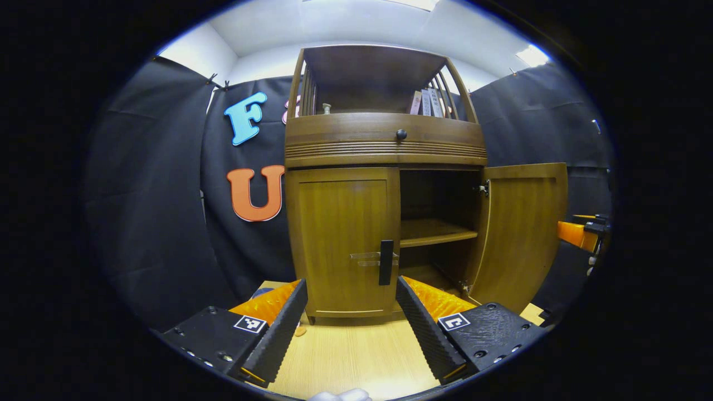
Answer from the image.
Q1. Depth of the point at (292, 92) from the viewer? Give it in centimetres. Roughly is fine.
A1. 40 cm

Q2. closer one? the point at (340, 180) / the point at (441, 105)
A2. The point at (340, 180)

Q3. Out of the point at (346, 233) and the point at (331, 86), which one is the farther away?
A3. The point at (331, 86)

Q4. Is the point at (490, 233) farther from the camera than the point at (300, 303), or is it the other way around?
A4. The point at (490, 233)

